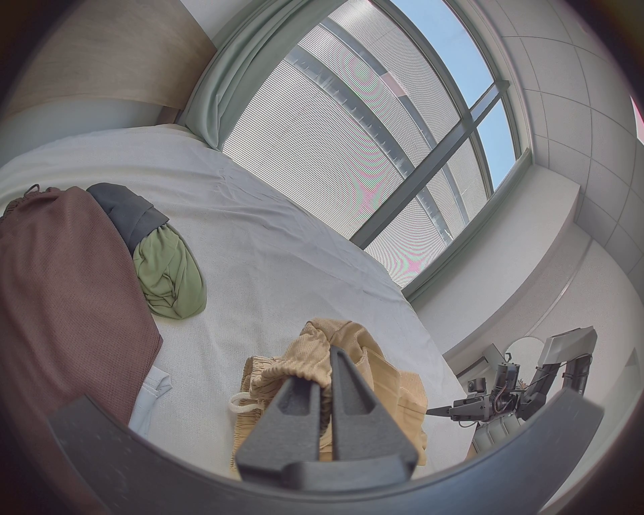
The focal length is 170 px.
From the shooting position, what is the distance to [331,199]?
1298 millimetres

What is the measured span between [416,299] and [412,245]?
0.72m

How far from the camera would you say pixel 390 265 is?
173.8 centimetres

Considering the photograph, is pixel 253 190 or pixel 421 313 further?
pixel 421 313

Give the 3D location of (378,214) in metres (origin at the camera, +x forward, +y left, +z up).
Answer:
(1.455, -0.496, 0.383)

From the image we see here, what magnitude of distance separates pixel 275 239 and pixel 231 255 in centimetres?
20.3

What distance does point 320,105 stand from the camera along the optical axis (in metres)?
0.86

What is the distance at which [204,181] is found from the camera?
45.9cm

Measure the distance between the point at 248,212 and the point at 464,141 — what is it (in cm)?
181.2

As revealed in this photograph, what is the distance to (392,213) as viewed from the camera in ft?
4.48

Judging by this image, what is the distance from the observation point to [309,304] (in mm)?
407

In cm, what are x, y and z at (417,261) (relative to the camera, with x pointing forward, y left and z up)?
(179.4, -107.4, -3.2)

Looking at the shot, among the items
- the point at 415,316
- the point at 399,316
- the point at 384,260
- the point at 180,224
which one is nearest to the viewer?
the point at 180,224

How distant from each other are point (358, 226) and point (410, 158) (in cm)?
74.9

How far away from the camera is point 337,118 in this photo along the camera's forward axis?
939 millimetres

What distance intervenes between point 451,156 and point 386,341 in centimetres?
164.7

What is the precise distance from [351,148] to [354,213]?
0.52 meters

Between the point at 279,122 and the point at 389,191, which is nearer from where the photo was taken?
the point at 279,122

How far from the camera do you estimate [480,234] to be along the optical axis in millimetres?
1560

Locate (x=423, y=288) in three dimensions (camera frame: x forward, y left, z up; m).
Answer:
(1.844, -1.192, -0.356)

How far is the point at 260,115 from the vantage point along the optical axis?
0.81 meters

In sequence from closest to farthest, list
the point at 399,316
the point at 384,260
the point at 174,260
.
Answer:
1. the point at 174,260
2. the point at 399,316
3. the point at 384,260

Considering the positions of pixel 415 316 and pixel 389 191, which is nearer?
pixel 415 316
